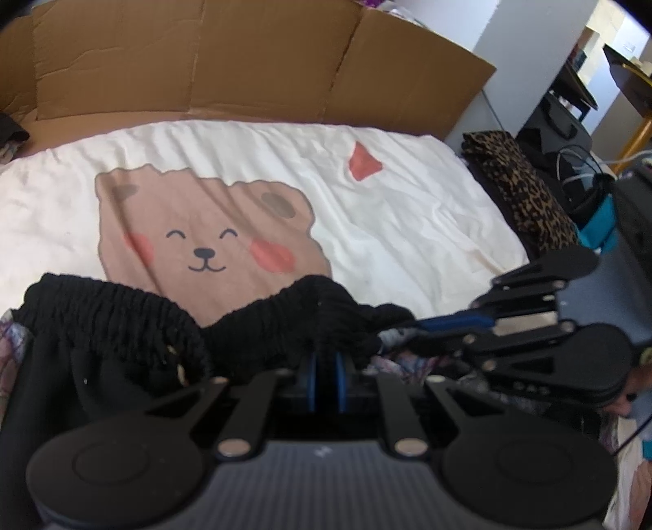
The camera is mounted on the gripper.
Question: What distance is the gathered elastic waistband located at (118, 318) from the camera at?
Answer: 133 mm

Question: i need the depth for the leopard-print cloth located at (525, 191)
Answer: 385 mm

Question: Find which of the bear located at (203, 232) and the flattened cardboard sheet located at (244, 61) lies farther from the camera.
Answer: the flattened cardboard sheet

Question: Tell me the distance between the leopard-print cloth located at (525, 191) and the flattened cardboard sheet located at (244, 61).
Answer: 485 mm

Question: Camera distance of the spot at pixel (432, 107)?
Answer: 447 mm

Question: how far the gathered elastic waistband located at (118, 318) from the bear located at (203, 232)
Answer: 116 mm

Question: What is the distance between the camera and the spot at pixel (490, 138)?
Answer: 469 mm

